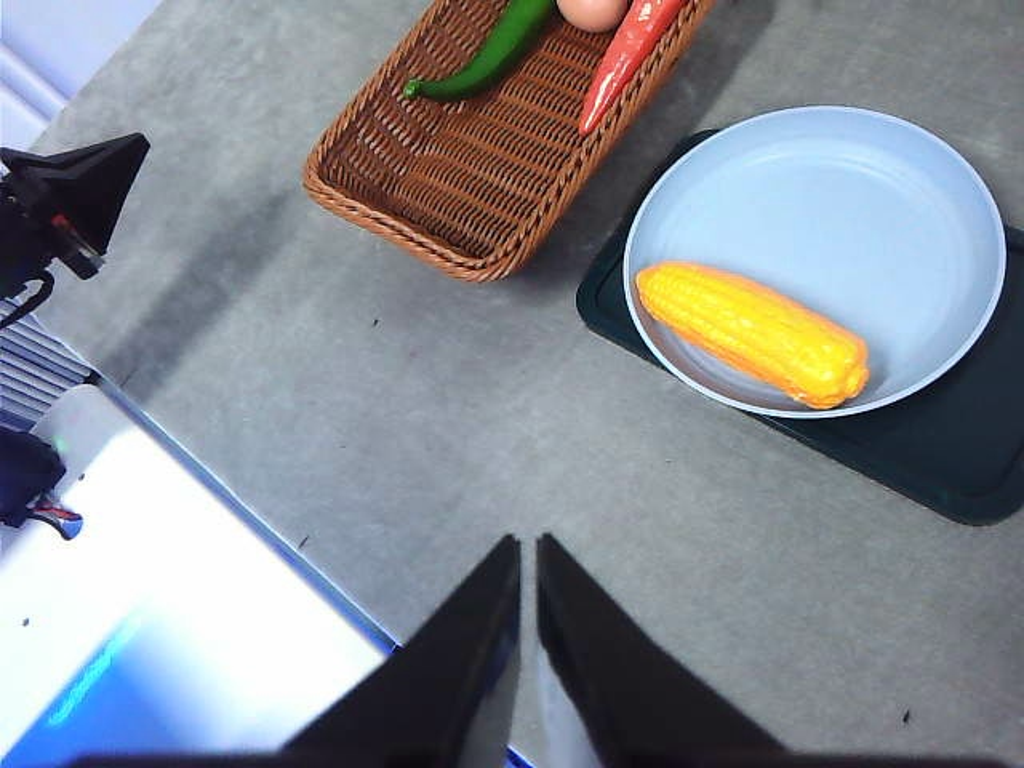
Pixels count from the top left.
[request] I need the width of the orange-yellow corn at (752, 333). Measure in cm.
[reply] Roughly 4.7 cm.
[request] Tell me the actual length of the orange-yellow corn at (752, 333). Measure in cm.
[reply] Roughly 13.7 cm.
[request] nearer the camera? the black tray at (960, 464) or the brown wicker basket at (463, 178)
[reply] The black tray.
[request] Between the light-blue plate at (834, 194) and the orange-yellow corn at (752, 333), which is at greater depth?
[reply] The light-blue plate.
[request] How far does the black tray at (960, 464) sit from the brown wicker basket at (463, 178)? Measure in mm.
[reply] Roughly 371 mm.
